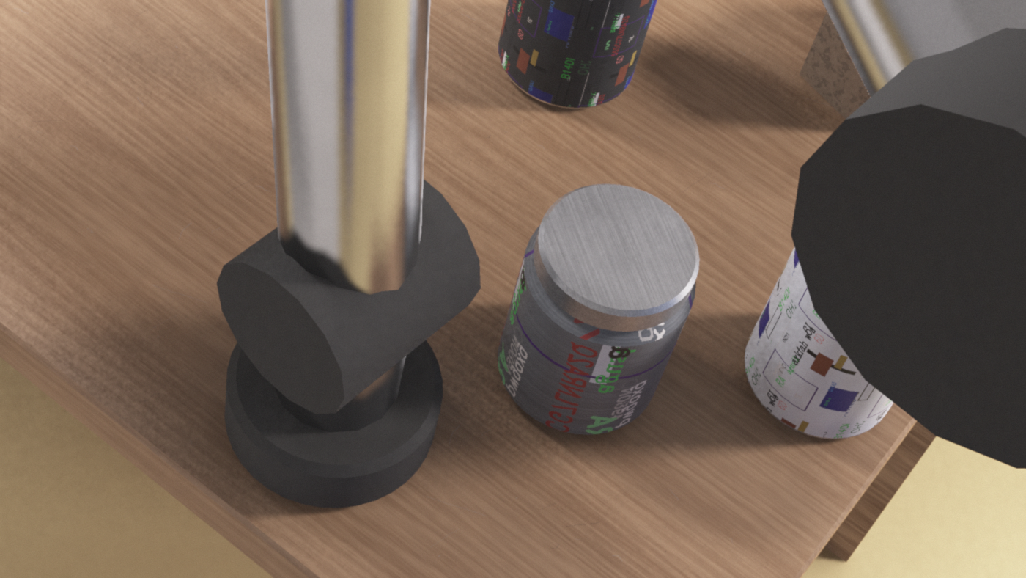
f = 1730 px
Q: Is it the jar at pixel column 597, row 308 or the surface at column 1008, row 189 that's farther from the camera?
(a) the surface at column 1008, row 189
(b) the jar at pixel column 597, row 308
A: (b)
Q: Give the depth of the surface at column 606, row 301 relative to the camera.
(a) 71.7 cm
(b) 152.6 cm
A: (a)
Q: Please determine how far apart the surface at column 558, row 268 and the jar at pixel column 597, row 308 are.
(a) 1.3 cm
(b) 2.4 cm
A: (b)
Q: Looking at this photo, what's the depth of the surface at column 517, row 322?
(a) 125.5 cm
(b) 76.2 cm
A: (b)
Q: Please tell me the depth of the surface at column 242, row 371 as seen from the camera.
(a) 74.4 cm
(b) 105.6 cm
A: (a)
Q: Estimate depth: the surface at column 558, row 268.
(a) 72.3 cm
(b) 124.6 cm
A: (a)
